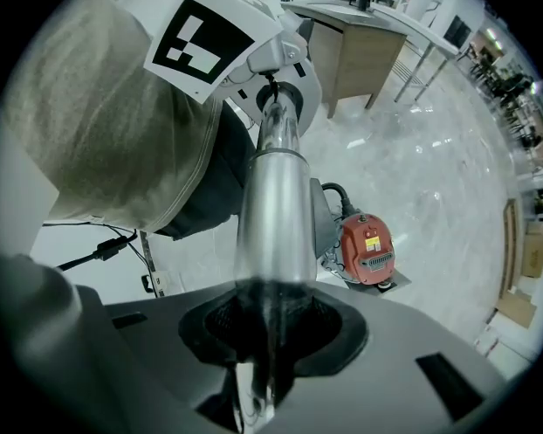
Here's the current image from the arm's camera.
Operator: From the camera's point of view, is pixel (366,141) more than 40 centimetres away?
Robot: Yes
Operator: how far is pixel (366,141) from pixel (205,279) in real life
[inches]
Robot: 70.0 inches
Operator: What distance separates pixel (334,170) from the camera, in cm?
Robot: 87.8 centimetres
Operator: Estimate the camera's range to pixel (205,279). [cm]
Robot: 105.8 centimetres
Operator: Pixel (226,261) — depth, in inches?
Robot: 40.2 inches
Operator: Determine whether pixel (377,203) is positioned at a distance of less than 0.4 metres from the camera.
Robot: No
